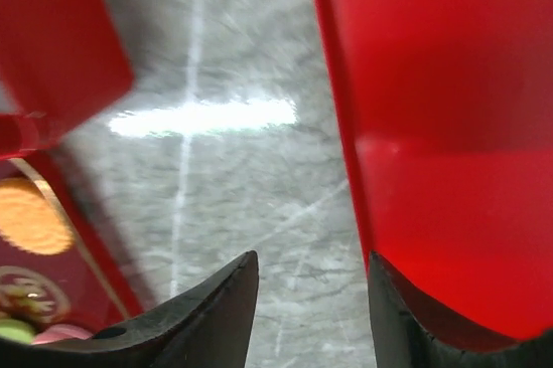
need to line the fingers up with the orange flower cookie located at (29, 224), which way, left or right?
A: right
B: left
B
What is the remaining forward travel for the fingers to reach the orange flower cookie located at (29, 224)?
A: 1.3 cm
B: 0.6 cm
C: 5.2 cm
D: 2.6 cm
C
